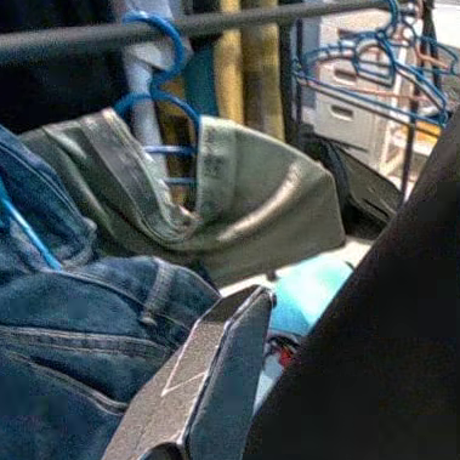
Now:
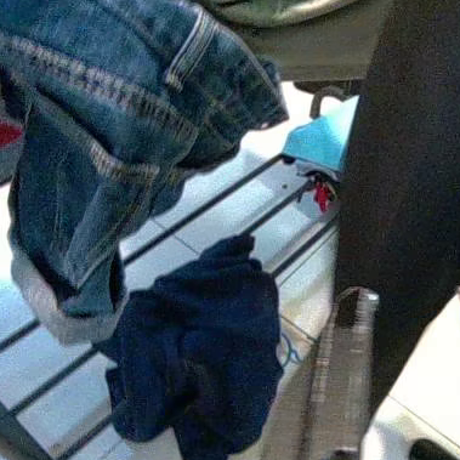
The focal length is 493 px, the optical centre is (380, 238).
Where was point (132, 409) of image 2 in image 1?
out of view
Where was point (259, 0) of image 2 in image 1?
[203, 228]
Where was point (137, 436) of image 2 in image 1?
out of view
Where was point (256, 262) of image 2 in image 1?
hidden
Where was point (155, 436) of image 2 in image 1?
out of view
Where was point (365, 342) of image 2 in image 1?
on the gripper
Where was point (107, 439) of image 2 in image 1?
out of view
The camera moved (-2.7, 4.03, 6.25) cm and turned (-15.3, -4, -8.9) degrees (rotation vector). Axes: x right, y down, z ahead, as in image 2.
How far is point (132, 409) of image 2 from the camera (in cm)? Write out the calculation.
Same point in image 1: out of view, so can't triangulate
Depth by eye ~ 78.0 cm
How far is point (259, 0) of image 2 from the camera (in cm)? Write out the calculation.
Same point in image 1: (203, 228)
Lens distortion: small
With the camera's turn undone = (203, 228) rotated by (15.3, 4, 8.9) degrees = (248, 69)
Shift in y = 69 - 0 = 69 px
Pixels from centre = 69 - 238 = -169 px
Depth = (focal length * move down - pixels from centre * move ahead) / shift = (493 * 4.03 - (-169) * 6.25) / 69 = (1986.79 - (-1056.25)) / 69 = 3043.04 / 69 = 44.1 cm
